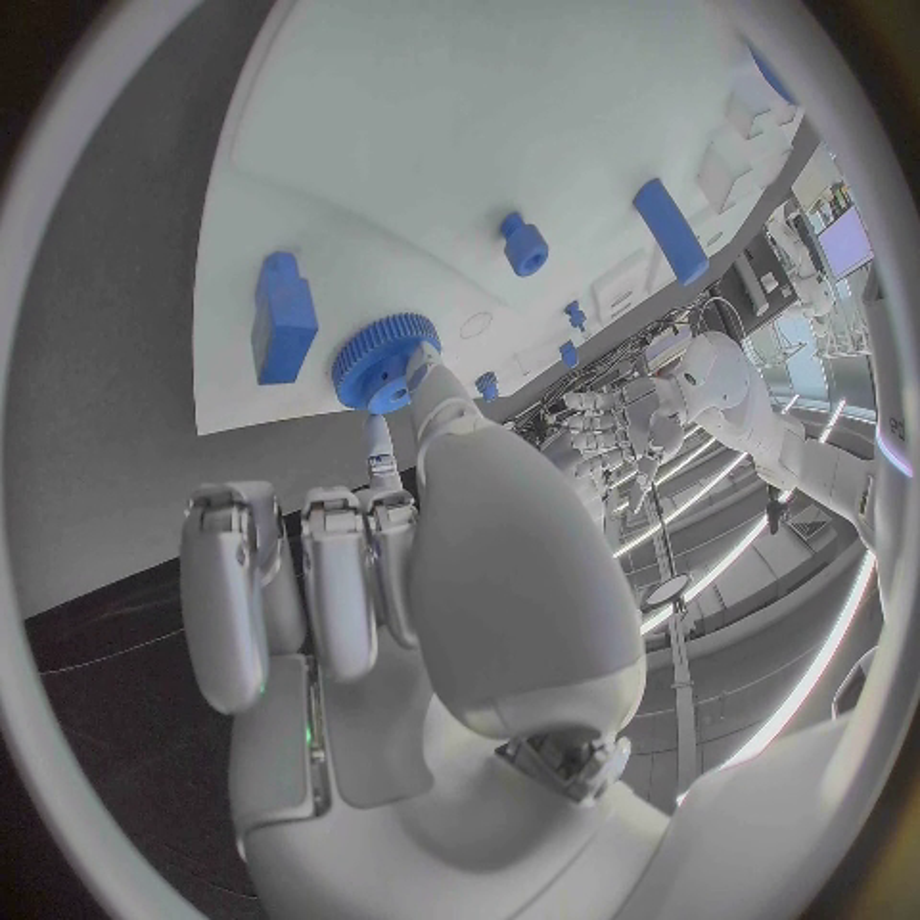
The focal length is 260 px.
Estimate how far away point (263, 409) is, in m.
0.114
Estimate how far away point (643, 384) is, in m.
0.295
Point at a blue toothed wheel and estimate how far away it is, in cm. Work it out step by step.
Pixel: (382, 363)
Edge pixels: (353, 408), (410, 313)
Span in the image = √((410 - 353)² + (408 - 313)²) = 111 px
True span ≈ 5.0 cm
Distance from the camera = focal length × true span / span in the image = 260 × 5.0 / 111 = 11.7 cm
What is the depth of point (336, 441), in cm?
22.5
